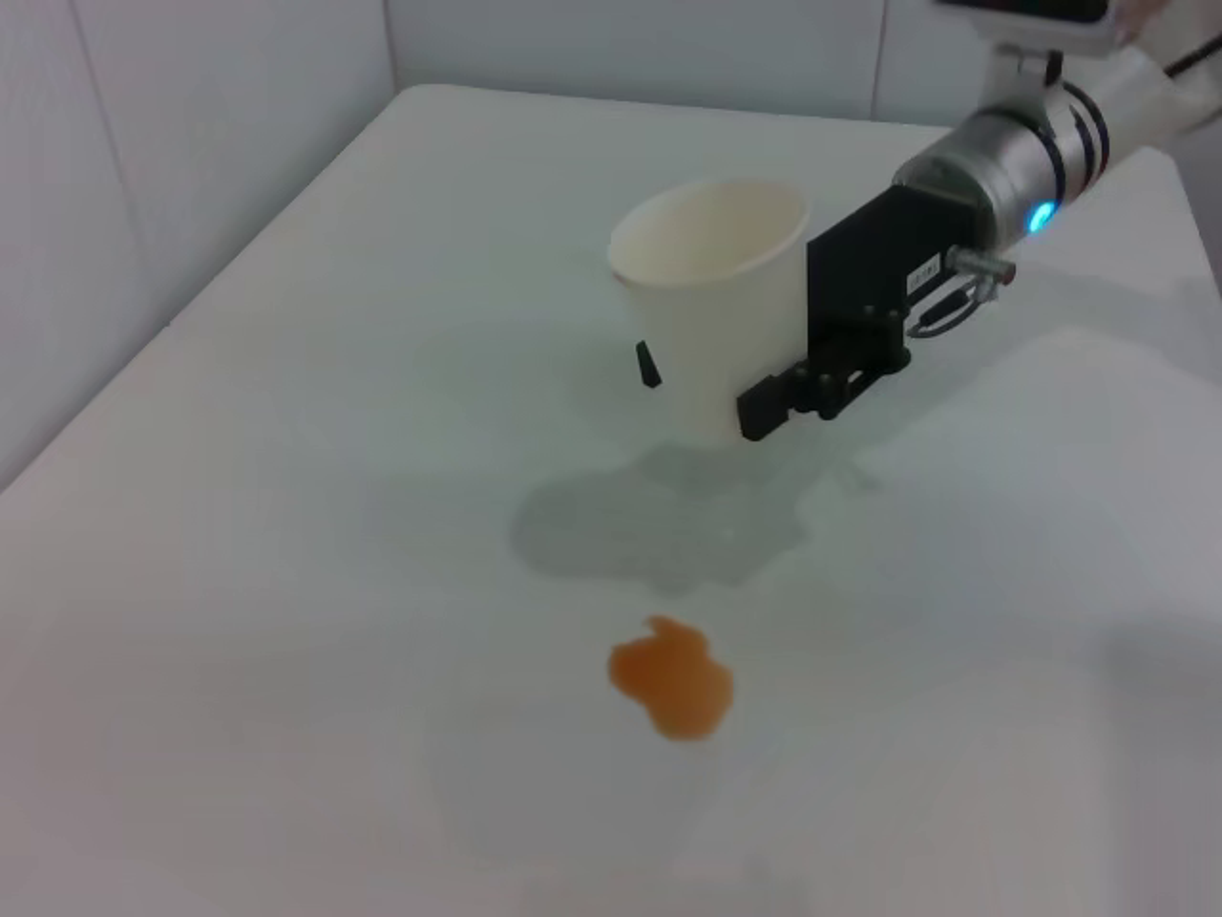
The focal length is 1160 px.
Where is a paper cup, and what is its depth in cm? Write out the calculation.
Position in the image: (707, 258)
Opposite edges: (689, 186), (765, 376)
Apparent size = √((765 - 689)² + (376 - 186)²) = 205 px
Real size ≈ 7.8 cm
Depth = focal length × real size / apparent size = 1160 × 7.8 / 205 = 44.1 cm
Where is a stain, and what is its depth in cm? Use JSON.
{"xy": [669, 673], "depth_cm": 47.2}
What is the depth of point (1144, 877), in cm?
40.3
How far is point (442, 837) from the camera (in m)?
0.411
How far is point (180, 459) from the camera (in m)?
0.576
